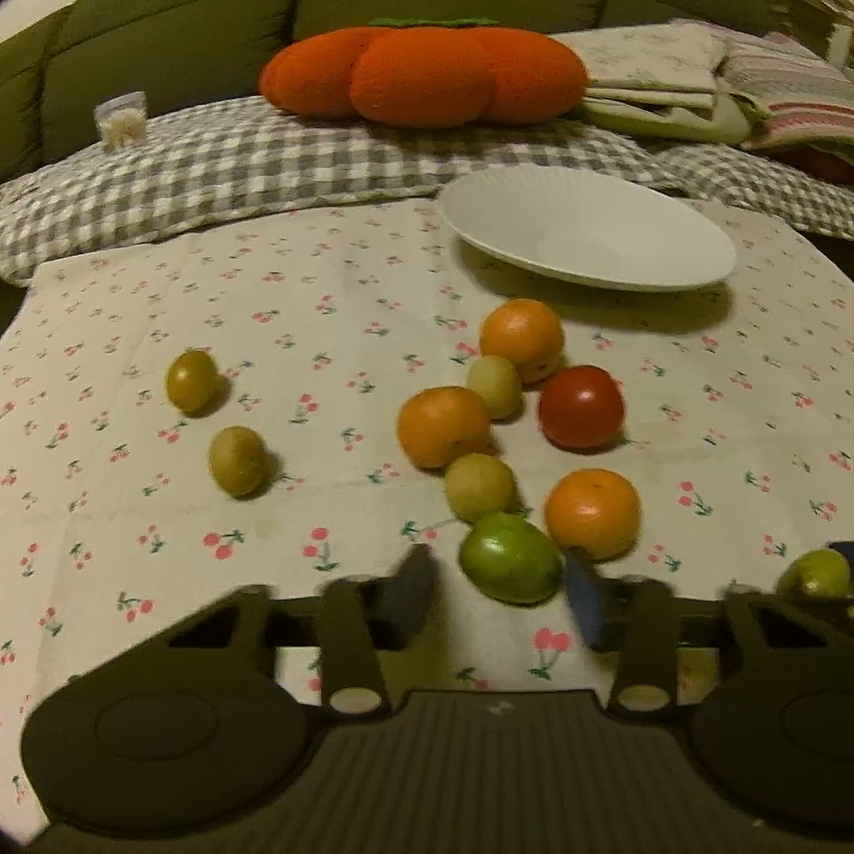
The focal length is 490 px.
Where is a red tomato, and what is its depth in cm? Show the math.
Position in the image: (581, 408)
Opposite edges: (537, 414), (624, 404)
Size in pixels = √((624 - 537)² + (414 - 404)²) = 88 px
True size ≈ 3.7 cm
Distance from the camera = focal length · true size / size in pixels = 490 · 3.7 / 88 = 20.6 cm
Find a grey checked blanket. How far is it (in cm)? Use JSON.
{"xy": [210, 171], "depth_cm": 32.7}
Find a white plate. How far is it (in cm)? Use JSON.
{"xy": [591, 230], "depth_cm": 35.6}
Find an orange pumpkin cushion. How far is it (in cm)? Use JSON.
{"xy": [427, 73], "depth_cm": 32.4}
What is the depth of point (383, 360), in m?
0.234
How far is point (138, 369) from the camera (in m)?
0.222
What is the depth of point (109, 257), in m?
0.304
